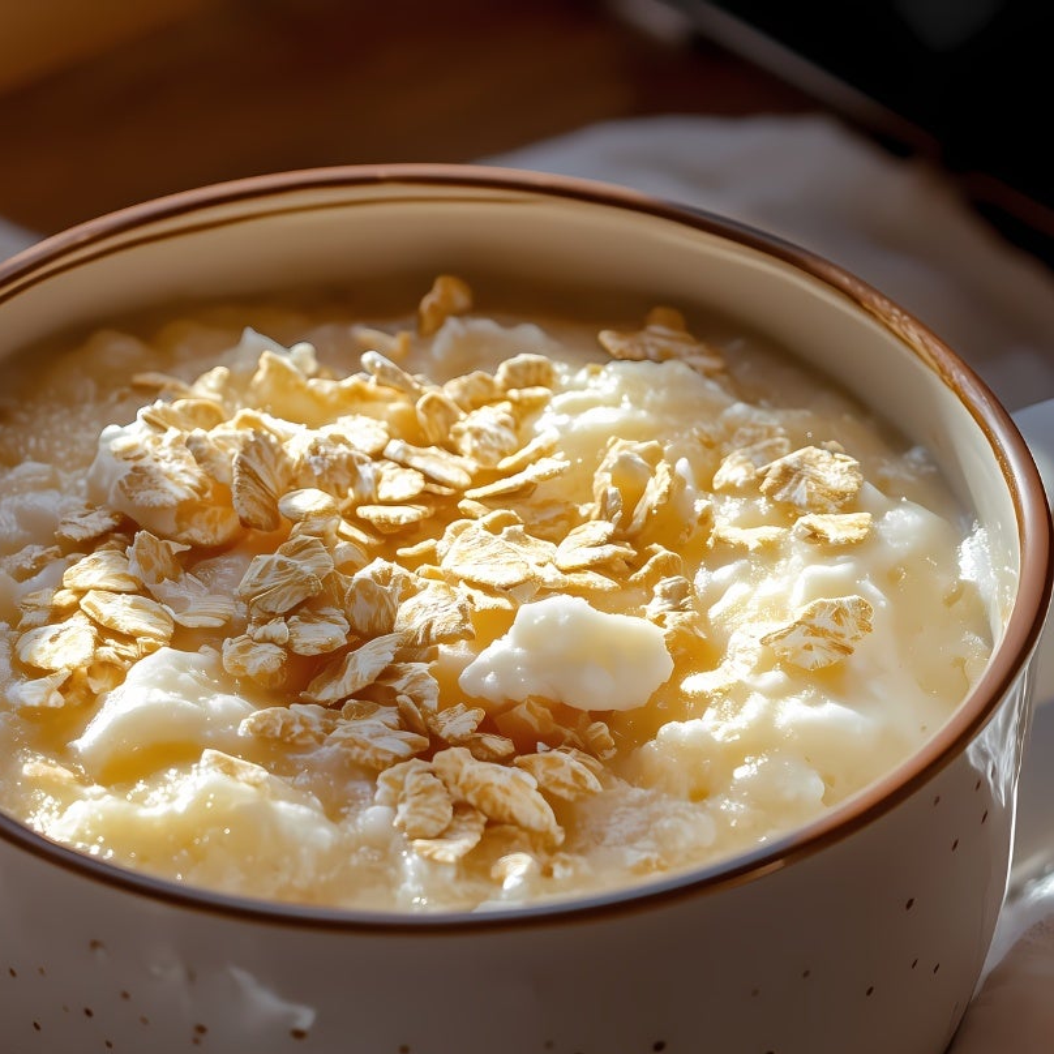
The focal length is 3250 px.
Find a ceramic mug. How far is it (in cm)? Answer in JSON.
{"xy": [583, 993], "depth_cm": 24.8}
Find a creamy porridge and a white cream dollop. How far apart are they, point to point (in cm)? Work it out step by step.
Creamy porridge: pixel (415, 600), depth: about 28.4 cm
White cream dollop: pixel (570, 658), depth: about 27.1 cm
Difference in the image plane: about 1.4 cm
Depth difference = 28.4 - 27.1 = 1.3 cm
Straight-line distance = sqrt(difference in the image plane^2 + depth difference^2) = sqrt(1.4^2 + 1.3^2) = 1.9 cm
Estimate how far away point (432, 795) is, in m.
0.264
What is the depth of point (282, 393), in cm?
31.1
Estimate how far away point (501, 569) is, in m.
0.286
